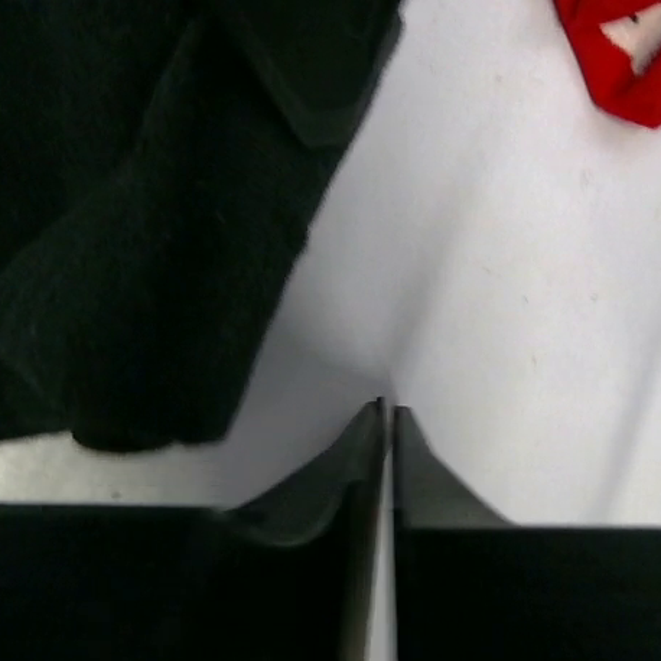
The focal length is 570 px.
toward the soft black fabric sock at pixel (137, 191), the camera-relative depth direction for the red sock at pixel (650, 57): closer
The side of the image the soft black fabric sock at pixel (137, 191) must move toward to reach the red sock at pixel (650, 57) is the right.
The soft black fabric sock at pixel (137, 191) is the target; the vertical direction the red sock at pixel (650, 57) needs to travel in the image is down.
